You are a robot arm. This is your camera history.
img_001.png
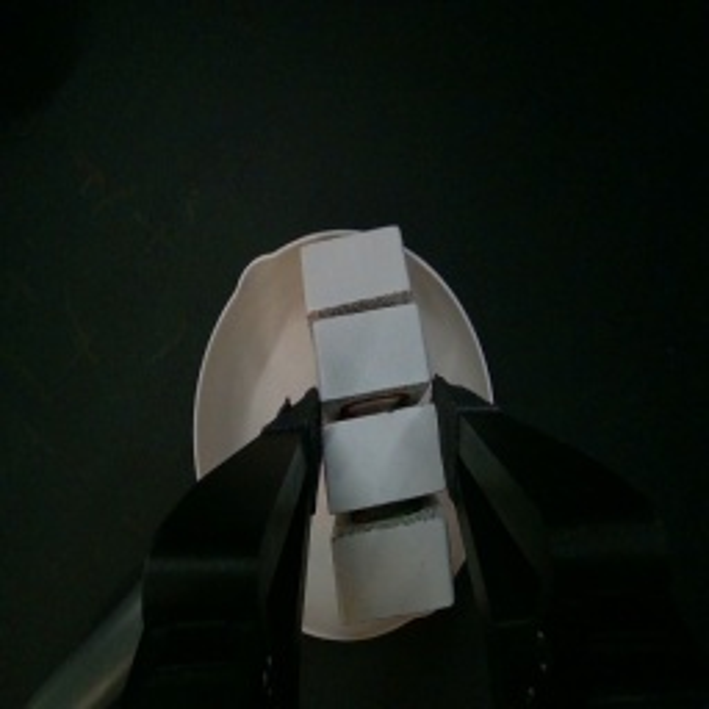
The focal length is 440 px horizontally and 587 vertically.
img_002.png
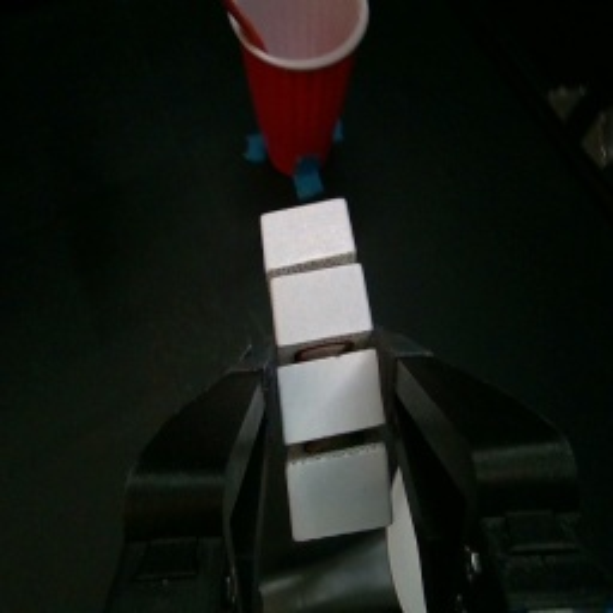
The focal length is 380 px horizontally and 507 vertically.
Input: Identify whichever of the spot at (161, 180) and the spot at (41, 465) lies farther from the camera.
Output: I think the spot at (161, 180).
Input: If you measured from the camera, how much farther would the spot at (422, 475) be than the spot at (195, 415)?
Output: 2.1 cm farther.
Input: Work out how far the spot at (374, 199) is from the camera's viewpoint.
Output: 34.3 cm from the camera.
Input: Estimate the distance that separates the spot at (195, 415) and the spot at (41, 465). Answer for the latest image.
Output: The distance is about 24.1 cm.
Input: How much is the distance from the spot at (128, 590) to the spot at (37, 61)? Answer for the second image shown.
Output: Estimated: 47.3 cm.
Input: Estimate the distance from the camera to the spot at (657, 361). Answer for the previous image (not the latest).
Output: Estimated at 24.0 cm.
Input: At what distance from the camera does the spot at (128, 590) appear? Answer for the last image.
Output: Close to 6.7 cm.
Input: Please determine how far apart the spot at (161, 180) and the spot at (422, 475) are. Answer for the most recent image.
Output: It's about 31.4 cm.
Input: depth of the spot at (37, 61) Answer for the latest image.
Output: Estimated at 39.3 cm.
